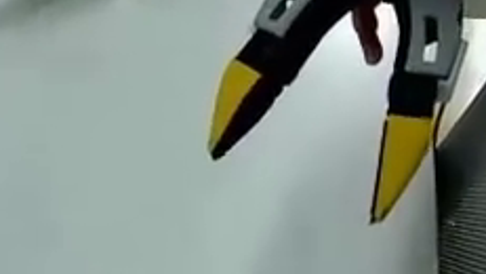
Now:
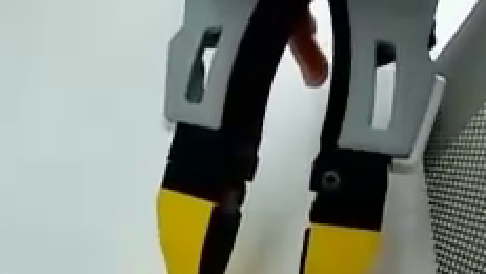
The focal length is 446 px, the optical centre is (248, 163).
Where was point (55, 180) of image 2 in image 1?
[160, 209]
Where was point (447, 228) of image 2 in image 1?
[468, 252]
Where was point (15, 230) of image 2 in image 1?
[129, 246]
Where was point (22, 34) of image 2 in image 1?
[114, 83]
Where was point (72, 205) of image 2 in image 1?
[175, 228]
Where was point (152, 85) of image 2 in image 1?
hidden
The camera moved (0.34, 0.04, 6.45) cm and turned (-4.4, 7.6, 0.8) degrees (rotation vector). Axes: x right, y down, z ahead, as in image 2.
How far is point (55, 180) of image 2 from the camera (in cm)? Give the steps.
In image 1: (160, 209)
Lens distortion: too large to triangulate
Depth: about 21.0 cm
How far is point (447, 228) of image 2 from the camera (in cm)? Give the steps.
In image 1: (468, 252)
Lens distortion: too large to triangulate
Depth: about 21.1 cm
